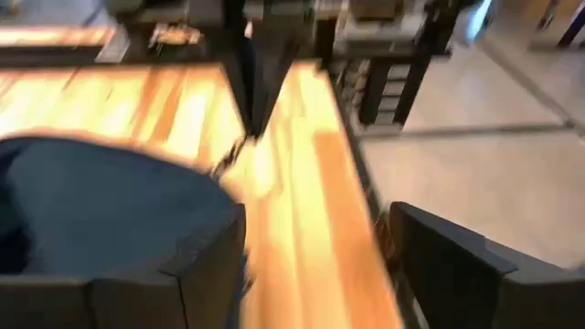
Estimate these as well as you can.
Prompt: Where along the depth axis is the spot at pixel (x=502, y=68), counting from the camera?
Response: approx. 2.41 m

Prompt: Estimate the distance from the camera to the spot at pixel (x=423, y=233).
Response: approx. 0.08 m

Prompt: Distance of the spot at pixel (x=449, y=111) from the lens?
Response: approx. 2.00 m

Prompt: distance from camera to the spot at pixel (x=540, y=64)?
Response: approx. 2.45 m

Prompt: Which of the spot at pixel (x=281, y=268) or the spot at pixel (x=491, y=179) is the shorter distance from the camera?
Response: the spot at pixel (x=281, y=268)

